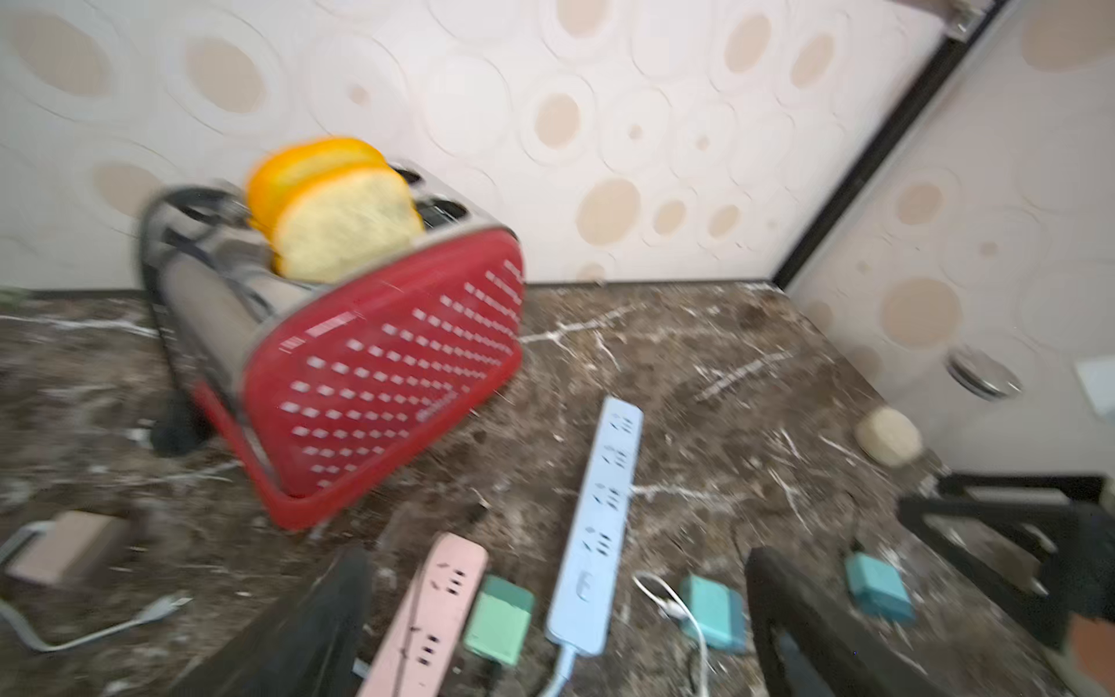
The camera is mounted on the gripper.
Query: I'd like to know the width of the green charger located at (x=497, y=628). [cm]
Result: From the image, the width of the green charger located at (x=497, y=628) is estimated at 4.3cm.
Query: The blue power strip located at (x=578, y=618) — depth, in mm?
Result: The distance from the camera to the blue power strip located at (x=578, y=618) is 301mm.
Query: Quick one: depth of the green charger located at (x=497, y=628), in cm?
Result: Measured from the camera, the green charger located at (x=497, y=628) is 28.7cm away.
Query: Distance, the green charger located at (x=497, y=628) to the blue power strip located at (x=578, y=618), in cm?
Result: The vector from the green charger located at (x=497, y=628) to the blue power strip located at (x=578, y=618) has a length of 6.2cm.
